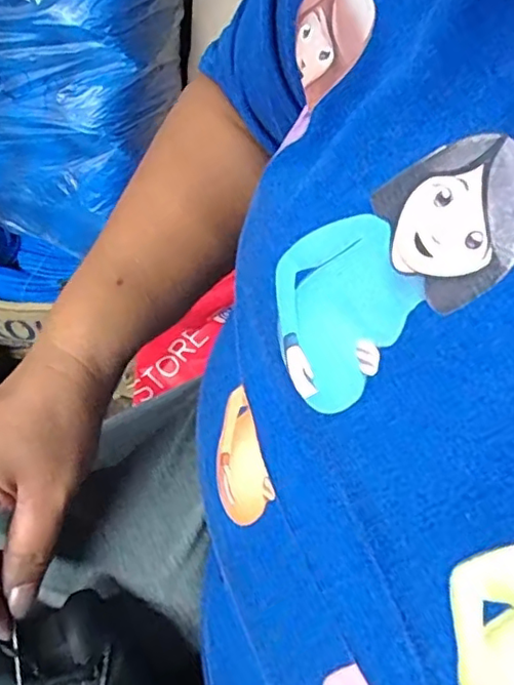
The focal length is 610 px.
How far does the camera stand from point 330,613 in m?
0.21

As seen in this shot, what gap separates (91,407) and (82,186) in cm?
43.2

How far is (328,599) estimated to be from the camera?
0.21 m

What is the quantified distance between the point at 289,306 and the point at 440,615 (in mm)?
89

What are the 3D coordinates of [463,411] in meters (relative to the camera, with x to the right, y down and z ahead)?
(0.049, 0.016, 0.161)

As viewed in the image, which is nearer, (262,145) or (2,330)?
(262,145)

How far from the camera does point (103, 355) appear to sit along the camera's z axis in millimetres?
302

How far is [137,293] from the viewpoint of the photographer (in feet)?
1.02

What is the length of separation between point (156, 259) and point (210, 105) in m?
0.09

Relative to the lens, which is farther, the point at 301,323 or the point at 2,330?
the point at 2,330

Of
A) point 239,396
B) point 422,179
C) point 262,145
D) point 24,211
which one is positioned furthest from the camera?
point 24,211

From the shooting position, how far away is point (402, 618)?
0.562 ft

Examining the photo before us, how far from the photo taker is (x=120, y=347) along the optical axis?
0.31 metres

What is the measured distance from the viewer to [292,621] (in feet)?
0.76

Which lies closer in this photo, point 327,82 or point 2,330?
point 327,82

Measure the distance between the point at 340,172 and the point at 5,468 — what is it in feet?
0.65

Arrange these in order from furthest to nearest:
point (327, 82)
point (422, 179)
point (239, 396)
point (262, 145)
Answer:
point (262, 145)
point (239, 396)
point (327, 82)
point (422, 179)

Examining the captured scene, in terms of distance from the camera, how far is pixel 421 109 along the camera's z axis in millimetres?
177

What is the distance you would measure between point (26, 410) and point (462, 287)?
203mm

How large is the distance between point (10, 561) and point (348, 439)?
7.51 inches

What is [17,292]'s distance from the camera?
0.72m

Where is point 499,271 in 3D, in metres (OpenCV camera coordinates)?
(0.060, -0.019, 0.160)

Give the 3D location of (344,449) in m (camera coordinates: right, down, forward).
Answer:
(0.023, 0.029, 0.183)
